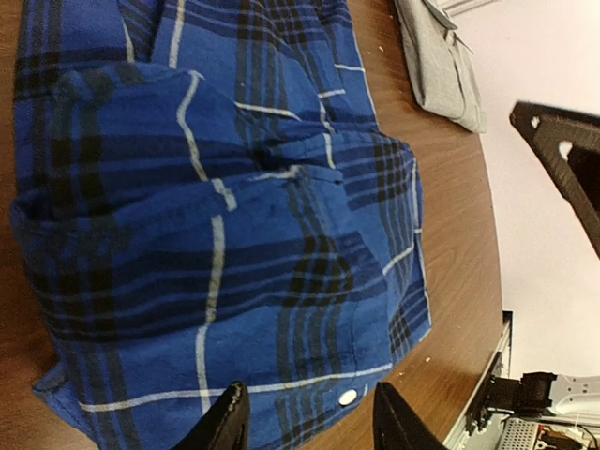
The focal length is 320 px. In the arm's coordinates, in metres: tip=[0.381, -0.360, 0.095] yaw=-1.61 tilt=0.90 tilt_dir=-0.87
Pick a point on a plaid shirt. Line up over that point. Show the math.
Plaid shirt: at (247, 112)
Spot straight below the gripper: (227, 361)
Error right in the picture ≈ 0.006 m
Error up in the picture ≈ 0.124 m
Picture right, in the arm's axes = (cos(yaw), sin(yaw)) = (cos(-1.61), sin(-1.61)) = (-0.039, -0.999)
Picture up, in the arm's axes = (-sin(yaw), cos(yaw)) = (0.999, -0.039)
Move = error right × picture right + error up × picture up = 0.006 × (-0.039, -0.999) + 0.124 × (0.999, -0.039) = (0.124, -0.011) m
Target = tip + move = (0.381, -0.360) + (0.124, -0.011) = (0.505, -0.371) m
Distance to move = √(0.124² + (-0.011)²) = 0.124 m
Lined up before moving (within 0.02 m)? 0.124 ≥ 0.02, so no
